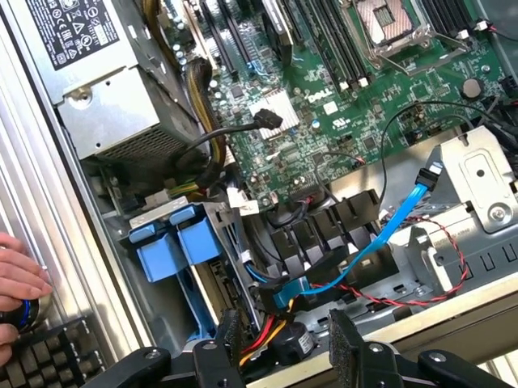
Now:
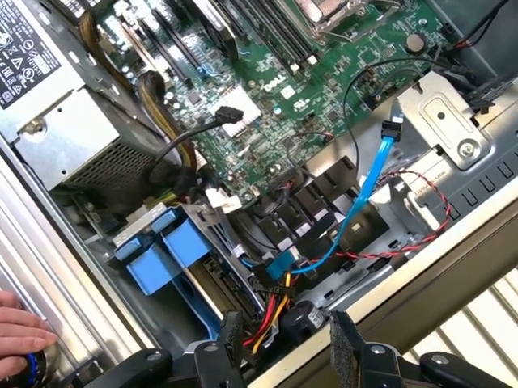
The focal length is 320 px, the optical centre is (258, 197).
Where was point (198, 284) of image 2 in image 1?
[200, 281]
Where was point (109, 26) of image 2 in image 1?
[171, 1]
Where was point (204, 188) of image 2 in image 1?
[226, 185]
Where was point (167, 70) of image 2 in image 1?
[216, 58]
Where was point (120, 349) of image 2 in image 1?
[109, 316]
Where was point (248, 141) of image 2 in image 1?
[279, 146]
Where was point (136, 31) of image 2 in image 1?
[195, 11]
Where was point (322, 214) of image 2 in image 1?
[336, 243]
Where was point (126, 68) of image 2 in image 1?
[177, 46]
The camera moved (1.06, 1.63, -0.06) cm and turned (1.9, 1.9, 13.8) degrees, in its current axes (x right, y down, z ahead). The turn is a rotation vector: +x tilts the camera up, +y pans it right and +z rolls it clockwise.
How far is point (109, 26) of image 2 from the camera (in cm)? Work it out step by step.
In image 1: (171, 1)
Lens distortion: small
Corrected for the turn = (171, 1) rotated by (-1.9, -1.9, -13.8) degrees = (118, 40)
Parallax in y = 40 - 26 = 14 px
Pixels from centre = 40 - 197 = -157 px
Depth = (focal length * move down - pixels from centre * move ahead) / parallax = (320 * 1.63 - (-157) * (-0.06)) / 14 = (521.6 - 9.42) / 14 = 512.18 / 14 = 36.6 cm
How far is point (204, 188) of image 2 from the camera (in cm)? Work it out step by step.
In image 1: (226, 185)
Lens distortion: small
Corrected for the turn = (226, 185) rotated by (-1.9, -1.9, -13.8) degrees = (215, 205)
Parallax in y = 205 - 188 = 17 px
Pixels from centre = 205 - 197 = 8 px
Depth = (focal length * move down - pixels from centre * move ahead) / parallax = (320 * 1.63 - 8 * (-0.06)) / 17 = (521.6 - (-0.48)) / 17 = 522.08 / 17 = 30.7 cm
